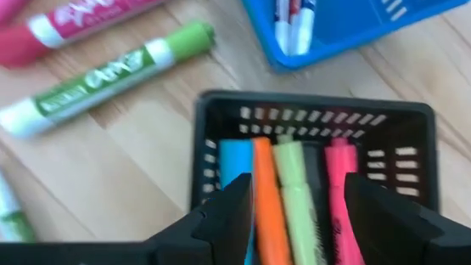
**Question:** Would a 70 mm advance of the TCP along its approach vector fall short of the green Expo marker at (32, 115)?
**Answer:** nope

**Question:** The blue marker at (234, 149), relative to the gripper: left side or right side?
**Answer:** I'm going with left.

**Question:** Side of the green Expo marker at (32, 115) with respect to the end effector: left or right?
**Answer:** left

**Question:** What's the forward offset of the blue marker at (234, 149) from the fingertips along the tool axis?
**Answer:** 2.9 cm from the fingertips.

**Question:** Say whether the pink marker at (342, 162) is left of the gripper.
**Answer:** nope

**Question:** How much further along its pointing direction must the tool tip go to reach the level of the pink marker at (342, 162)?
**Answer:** I'd say 5.4 cm.

